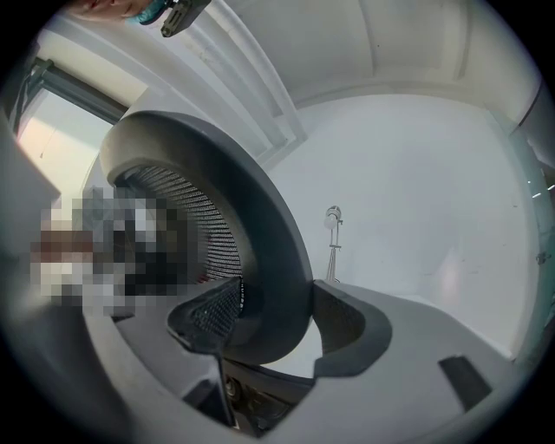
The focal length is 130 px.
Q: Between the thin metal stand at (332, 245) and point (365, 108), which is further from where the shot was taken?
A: point (365, 108)
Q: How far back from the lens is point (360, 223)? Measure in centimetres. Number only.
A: 66.8
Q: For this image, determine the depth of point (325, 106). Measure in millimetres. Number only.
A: 1006
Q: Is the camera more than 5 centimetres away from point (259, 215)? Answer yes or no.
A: yes
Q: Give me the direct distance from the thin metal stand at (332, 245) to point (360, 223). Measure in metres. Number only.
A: 0.242
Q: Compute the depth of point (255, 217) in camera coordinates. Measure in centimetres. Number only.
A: 8.1
